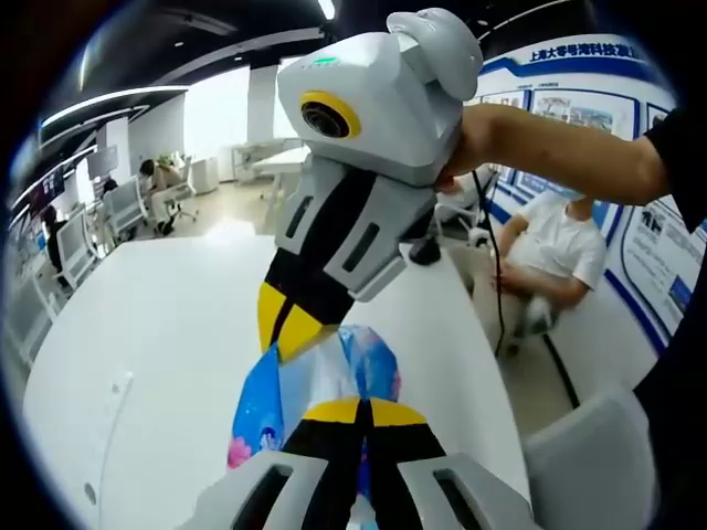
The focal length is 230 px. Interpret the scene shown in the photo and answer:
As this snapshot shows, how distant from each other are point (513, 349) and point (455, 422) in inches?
54.63

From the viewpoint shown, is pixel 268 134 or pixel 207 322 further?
pixel 268 134

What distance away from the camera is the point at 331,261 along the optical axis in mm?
113

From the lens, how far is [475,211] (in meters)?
1.40

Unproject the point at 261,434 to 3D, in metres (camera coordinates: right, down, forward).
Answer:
(-0.054, 0.075, 0.095)

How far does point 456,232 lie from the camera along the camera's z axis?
4.745 feet

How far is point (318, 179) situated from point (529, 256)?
96.9cm

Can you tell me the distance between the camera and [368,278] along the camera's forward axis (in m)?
0.11

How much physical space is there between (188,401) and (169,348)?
0.11 m

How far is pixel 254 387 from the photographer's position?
0.372 feet

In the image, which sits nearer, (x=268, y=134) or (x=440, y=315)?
(x=440, y=315)

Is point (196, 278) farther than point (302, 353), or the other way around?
point (196, 278)

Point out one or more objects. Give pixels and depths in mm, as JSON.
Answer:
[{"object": "pack", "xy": [333, 381], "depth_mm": 117}]

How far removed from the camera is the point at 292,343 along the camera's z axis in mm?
119

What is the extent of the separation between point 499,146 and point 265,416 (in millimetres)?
230

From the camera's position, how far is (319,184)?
0.12m

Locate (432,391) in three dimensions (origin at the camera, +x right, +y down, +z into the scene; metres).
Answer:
(0.087, 0.132, 0.274)

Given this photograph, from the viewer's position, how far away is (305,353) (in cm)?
12.6
